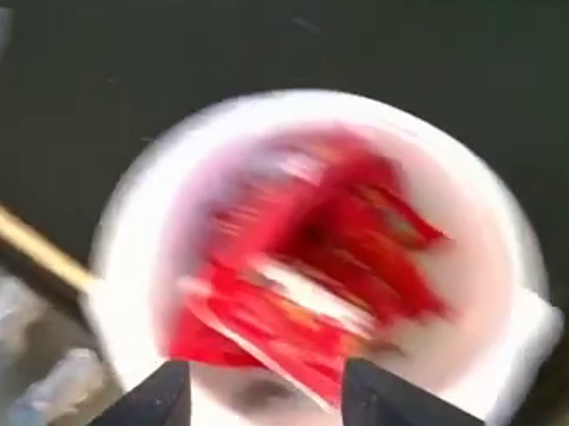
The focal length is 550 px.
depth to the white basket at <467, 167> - 17.0 cm
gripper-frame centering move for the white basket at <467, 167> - 6.5 cm right and 3.1 cm up
